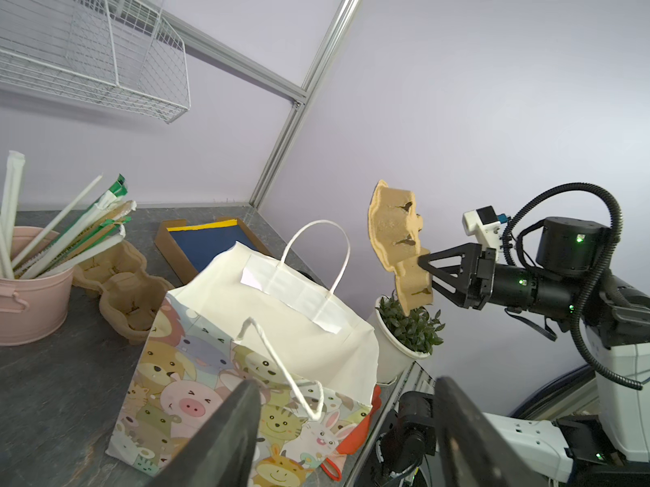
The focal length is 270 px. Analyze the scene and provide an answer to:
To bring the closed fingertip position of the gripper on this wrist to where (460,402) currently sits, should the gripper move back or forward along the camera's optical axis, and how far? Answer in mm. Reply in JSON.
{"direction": "back", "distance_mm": 17}

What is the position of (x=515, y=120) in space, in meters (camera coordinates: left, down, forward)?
(-0.443, -0.267, 0.605)

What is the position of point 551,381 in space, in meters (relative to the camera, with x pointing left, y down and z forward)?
(-0.544, 0.310, 0.627)

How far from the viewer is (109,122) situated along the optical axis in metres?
0.579

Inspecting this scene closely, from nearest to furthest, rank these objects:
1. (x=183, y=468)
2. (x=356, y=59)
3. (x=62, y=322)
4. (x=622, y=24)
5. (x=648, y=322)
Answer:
(x=183, y=468)
(x=648, y=322)
(x=62, y=322)
(x=622, y=24)
(x=356, y=59)

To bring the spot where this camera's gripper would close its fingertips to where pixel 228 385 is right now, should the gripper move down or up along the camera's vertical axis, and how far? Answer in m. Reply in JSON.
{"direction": "down", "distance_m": 0.079}

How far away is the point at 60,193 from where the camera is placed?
0.593 metres

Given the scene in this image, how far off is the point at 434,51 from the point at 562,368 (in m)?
0.787

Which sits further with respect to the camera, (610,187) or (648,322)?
(610,187)

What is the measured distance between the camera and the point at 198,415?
29.3 centimetres

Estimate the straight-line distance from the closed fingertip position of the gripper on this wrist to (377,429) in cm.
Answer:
57.9

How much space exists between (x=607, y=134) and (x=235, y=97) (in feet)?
2.803

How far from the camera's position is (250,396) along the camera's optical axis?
0.088 metres

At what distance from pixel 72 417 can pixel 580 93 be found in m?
1.003

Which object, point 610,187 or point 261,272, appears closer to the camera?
point 261,272

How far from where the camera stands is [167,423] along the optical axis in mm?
304

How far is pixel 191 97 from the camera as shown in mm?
659

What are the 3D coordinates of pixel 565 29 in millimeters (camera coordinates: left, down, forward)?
(-509, -424, 541)

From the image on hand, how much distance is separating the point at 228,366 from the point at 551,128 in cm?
75.1

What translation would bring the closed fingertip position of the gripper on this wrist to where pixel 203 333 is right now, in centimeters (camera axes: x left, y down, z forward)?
(10.9, 2.3, 15.1)

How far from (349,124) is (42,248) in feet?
2.334

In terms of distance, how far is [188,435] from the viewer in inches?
12.02

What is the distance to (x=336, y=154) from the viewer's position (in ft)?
2.804

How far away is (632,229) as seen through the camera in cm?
52.4

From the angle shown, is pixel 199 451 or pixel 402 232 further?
pixel 402 232

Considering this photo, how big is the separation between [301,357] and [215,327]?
0.484 feet

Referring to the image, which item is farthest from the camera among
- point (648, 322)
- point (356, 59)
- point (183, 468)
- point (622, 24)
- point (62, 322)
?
point (356, 59)
